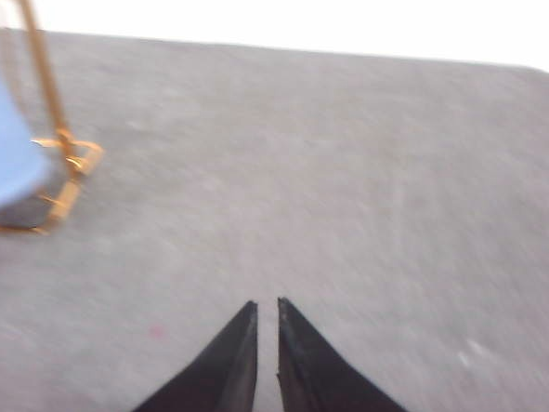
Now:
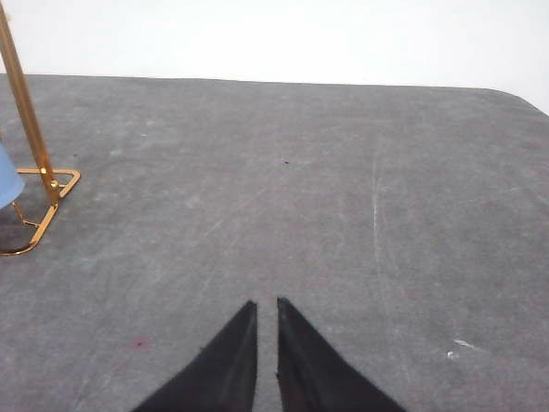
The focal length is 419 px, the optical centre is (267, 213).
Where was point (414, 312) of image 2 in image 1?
[430, 314]
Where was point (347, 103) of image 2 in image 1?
[375, 77]
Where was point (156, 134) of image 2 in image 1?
[176, 106]
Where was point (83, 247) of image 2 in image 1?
[102, 227]
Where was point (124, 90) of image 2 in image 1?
[144, 54]
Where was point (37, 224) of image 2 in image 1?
[56, 201]
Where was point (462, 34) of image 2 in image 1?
[502, 6]
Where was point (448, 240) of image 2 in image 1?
[470, 237]
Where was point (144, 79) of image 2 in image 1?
[164, 42]
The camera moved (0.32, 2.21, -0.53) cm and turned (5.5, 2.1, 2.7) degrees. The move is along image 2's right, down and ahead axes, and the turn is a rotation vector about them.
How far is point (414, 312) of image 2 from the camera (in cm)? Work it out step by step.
Same point in image 1: (430, 314)
Lens distortion: small
With the camera's turn undone = (430, 314) rotated by (-5.5, -2.1, -2.7) degrees = (422, 348)
Disparity in y = 348 − 312 = 36 px
Pixels from centre = 348 − 213 = 135 px
Depth = (focal length × move down − pixels from centre × move ahead) ÷ disparity = (419 × 2.21 − 135 × (-0.53)) ÷ 36 = (925.99 − (-71.55)) ÷ 36 = 997.54 ÷ 36 = 27.7 cm
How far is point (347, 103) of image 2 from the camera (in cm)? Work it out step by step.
Same point in image 1: (375, 77)
Lens distortion: small
With the camera's turn undone = (375, 77) rotated by (-5.5, -2.1, -2.7) degrees = (351, 117)
Disparity in y = 117 − 103 = 14 px
Pixels from centre = 117 − 213 = -96 px
Depth = (focal length × move down − pixels from centre × move ahead) ÷ disparity = (419 × 2.21 − (-96) × (-0.53)) ÷ 14 = (925.99 − 50.88) ÷ 14 = 875.11 ÷ 14 = 62.5 cm
